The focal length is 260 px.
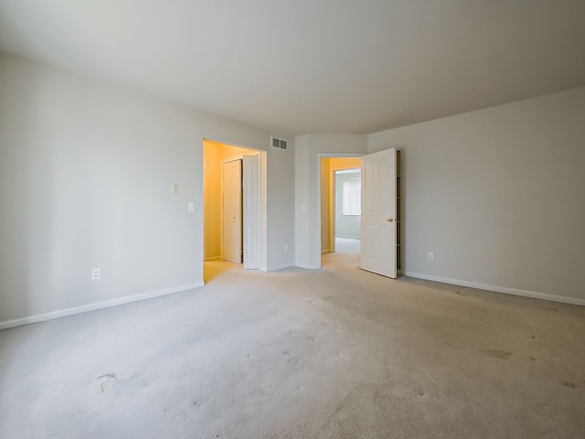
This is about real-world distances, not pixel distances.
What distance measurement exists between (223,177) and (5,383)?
4415mm

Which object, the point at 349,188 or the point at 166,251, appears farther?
the point at 349,188

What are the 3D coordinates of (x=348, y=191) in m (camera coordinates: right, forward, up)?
(2.17, 10.06, 1.08)

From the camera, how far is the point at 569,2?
5.67ft

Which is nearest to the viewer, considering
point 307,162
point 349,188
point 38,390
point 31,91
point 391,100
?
point 38,390

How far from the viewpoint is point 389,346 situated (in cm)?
204

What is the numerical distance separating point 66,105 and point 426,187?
4695 millimetres

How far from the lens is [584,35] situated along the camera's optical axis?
2051mm

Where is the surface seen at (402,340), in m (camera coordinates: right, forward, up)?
(0.90, 2.13, -0.99)

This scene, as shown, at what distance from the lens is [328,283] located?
3.79m

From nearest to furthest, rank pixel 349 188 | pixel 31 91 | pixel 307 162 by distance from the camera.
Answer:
pixel 31 91 < pixel 307 162 < pixel 349 188

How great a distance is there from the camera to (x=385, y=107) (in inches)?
138

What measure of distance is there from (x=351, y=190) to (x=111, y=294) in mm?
8510

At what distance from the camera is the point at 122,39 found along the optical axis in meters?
2.13

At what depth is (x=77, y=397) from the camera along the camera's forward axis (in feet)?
4.86

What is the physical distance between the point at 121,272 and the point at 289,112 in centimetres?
293

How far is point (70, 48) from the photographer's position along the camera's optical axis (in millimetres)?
2252

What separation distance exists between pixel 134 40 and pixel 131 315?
2527 millimetres

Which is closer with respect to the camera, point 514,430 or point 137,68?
point 514,430

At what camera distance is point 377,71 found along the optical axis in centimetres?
259

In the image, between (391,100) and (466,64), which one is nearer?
(466,64)

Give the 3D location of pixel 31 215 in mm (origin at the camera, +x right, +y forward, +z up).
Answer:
(-2465, 2463, 39)

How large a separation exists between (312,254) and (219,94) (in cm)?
302
